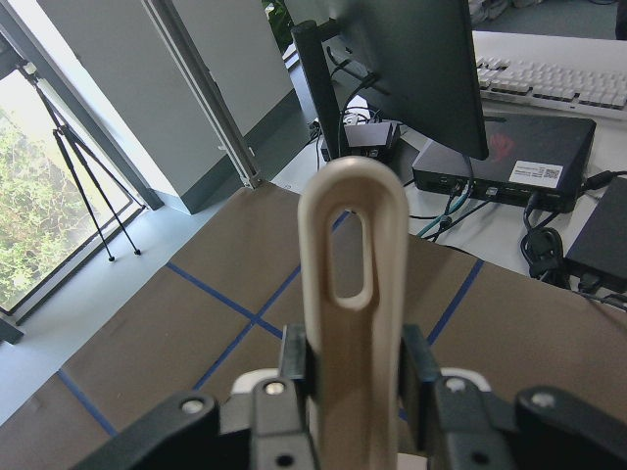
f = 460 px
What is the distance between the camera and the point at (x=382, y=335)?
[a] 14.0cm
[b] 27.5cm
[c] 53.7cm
[a] 14.0cm
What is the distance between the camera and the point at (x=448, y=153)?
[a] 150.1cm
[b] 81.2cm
[b] 81.2cm
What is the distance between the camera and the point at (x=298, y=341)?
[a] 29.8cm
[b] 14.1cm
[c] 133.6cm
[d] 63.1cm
[b] 14.1cm
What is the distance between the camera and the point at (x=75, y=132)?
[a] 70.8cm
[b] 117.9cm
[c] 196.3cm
[c] 196.3cm
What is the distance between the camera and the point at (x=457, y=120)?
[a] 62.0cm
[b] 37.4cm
[a] 62.0cm
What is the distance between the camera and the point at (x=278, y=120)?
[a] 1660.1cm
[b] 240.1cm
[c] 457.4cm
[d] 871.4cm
[b] 240.1cm
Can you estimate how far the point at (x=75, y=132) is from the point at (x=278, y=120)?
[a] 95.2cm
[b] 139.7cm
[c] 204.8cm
[a] 95.2cm
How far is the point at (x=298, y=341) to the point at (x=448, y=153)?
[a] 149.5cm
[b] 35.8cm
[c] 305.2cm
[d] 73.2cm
[d] 73.2cm
